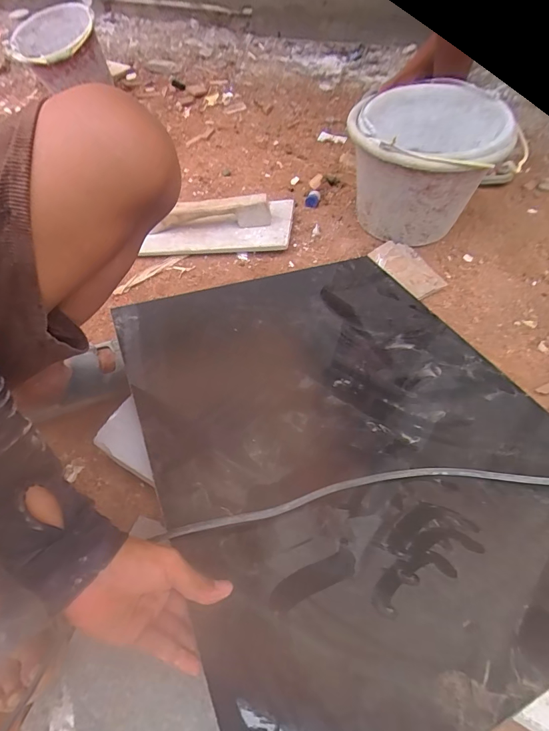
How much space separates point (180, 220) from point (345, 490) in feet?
2.227

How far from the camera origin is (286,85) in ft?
4.281

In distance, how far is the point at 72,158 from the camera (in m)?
0.281

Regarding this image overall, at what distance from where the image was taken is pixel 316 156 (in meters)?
1.064

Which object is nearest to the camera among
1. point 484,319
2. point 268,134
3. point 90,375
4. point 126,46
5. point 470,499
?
point 470,499

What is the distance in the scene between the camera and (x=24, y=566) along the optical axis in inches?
11.07

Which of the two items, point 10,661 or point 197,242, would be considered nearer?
point 10,661

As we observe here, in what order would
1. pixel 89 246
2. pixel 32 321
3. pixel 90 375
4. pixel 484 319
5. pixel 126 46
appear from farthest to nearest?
pixel 126 46
pixel 484 319
pixel 90 375
pixel 32 321
pixel 89 246

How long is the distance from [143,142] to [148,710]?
1.696 ft

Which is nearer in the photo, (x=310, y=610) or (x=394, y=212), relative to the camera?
(x=310, y=610)

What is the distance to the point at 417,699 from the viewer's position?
28.8 cm

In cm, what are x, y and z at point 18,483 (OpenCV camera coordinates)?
(-18.6, 8.6, 28.2)

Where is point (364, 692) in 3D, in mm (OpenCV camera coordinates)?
(67, 243, 288)

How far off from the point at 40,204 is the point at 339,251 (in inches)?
22.73

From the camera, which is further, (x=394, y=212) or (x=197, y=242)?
(x=197, y=242)

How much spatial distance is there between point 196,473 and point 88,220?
25.8 cm

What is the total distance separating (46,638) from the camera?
416 mm

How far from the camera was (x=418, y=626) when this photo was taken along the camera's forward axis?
0.320 m

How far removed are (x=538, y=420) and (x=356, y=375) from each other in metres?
0.226

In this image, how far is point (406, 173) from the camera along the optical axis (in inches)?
24.60

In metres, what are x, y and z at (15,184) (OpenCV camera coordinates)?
(-0.187, -0.131, 0.280)

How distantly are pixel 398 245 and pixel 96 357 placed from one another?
0.581 metres

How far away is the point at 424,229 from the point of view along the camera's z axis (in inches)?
29.00
